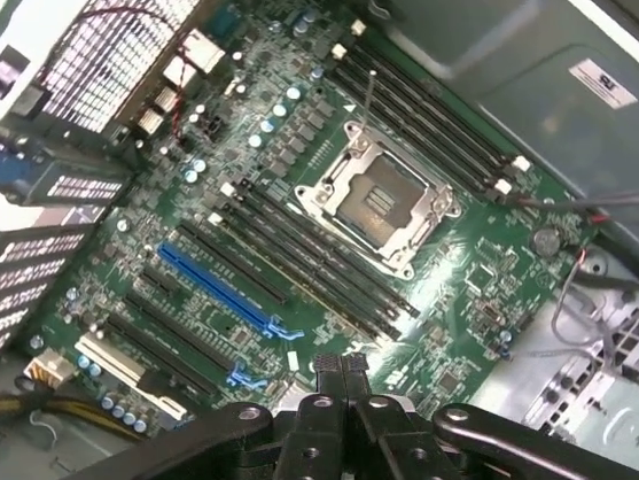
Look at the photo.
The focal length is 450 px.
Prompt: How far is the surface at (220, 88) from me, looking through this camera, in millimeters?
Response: about 304 millimeters

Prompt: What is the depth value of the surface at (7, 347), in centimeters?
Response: about 30.3 centimeters

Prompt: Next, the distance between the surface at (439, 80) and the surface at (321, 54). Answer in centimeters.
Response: about 8.4 centimeters

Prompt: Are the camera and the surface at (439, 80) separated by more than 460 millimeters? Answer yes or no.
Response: no

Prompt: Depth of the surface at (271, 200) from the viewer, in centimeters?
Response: about 30.6 centimeters

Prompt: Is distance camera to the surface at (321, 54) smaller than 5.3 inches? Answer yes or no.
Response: no

